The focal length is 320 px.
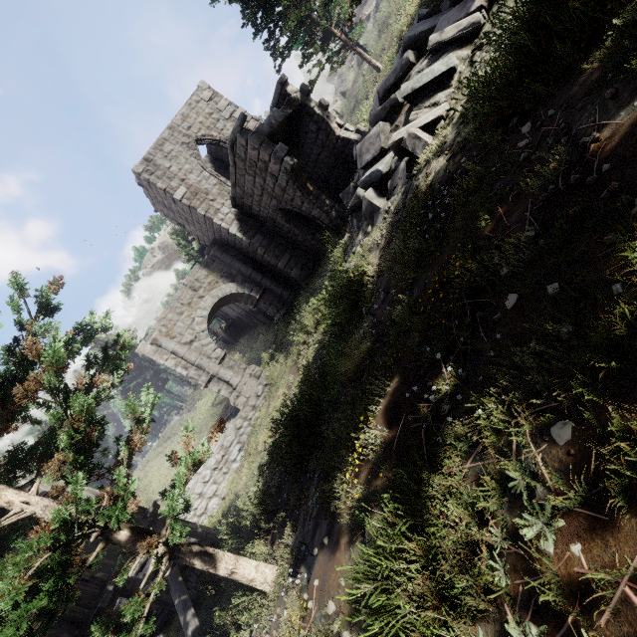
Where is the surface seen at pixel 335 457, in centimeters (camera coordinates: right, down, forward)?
(26, 204, 468)

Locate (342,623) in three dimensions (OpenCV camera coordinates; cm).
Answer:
(23, 282, 294)

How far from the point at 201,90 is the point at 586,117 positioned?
18533 mm

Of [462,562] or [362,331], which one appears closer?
[462,562]

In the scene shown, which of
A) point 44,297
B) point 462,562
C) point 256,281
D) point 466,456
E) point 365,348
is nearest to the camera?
point 462,562

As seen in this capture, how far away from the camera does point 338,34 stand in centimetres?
1576

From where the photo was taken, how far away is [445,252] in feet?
12.6

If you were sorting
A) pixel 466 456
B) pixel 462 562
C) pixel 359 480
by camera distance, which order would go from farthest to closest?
pixel 359 480 > pixel 466 456 > pixel 462 562

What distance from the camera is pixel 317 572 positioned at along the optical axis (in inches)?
154

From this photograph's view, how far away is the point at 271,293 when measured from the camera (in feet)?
60.6

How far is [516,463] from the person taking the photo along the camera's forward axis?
6.46 ft

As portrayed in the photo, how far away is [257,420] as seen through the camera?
50.4 feet

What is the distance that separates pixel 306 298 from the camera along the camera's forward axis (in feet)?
49.0

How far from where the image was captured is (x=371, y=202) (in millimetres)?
7715

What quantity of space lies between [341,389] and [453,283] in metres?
3.24

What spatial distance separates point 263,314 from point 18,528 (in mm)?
21578

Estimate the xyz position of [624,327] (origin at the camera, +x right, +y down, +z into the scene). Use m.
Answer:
(1.58, 0.05, 1.64)

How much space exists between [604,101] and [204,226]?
1706 cm

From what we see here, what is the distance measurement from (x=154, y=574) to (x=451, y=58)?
20240 millimetres

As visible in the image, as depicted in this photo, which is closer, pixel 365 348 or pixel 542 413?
pixel 542 413

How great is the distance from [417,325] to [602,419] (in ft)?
6.22

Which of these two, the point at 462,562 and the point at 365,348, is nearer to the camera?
the point at 462,562

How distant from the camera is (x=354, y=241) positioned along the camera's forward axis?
30.7 feet
